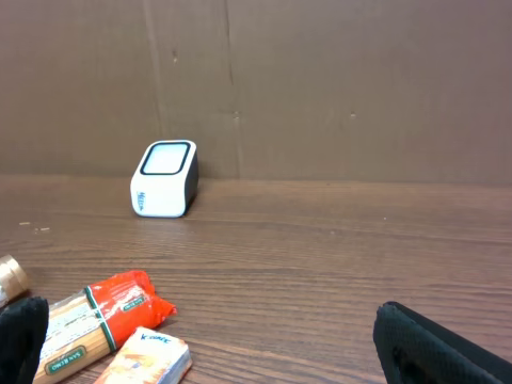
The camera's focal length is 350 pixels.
Along the image's horizontal axis, which side of the jaws does the spaghetti bag at (97, 318) fall on? Return JSON.
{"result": "left"}
which side of the image does the orange-and-white tissue pack at (152, 362) need to move toward to line up with the gripper? Return JSON.
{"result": "right"}
Which vertical image direction should the gripper follow to line up with the spaghetti bag at (97, 318)? Return JSON.
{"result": "down"}
